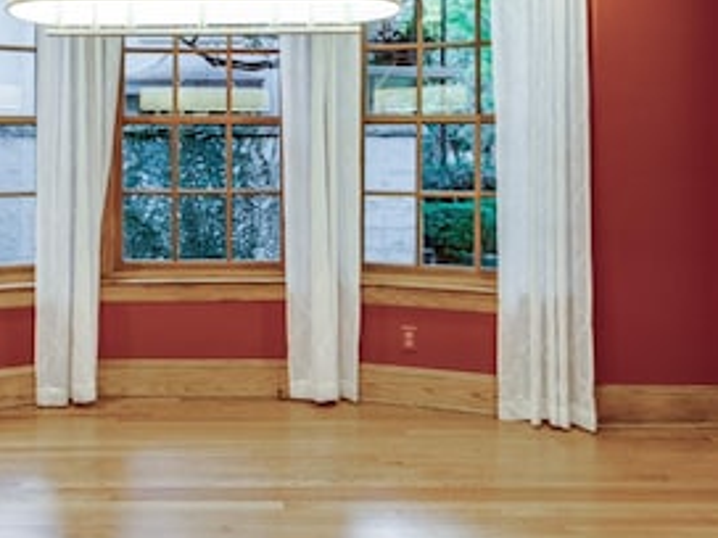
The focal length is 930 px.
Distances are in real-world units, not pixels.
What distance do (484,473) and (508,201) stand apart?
1.29m

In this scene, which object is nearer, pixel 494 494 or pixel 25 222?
pixel 494 494

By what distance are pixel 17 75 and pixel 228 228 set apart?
1330 millimetres

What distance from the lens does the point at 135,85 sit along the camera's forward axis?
4.62 meters

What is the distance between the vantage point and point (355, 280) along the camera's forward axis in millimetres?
4667

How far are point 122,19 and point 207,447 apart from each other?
79.6 inches

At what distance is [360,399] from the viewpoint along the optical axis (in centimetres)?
476

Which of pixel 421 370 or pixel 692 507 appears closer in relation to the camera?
pixel 692 507

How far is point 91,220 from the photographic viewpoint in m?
4.36

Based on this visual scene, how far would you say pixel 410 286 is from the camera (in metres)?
4.70

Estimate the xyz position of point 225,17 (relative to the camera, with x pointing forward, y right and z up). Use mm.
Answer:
(2531, -373, 708)

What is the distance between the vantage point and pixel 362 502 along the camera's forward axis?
340 cm

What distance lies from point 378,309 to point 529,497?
145cm

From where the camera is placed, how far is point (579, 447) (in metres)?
4.21

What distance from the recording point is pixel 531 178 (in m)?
4.39

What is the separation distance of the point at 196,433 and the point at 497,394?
1.44m

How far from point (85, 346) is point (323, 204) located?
1351 mm

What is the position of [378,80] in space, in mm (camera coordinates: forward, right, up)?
(4745, 92, 966)

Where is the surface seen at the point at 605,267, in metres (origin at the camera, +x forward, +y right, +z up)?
(4.50, 1.10, 0.02)

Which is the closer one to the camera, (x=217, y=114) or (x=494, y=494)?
(x=494, y=494)

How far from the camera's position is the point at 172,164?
4.69 m
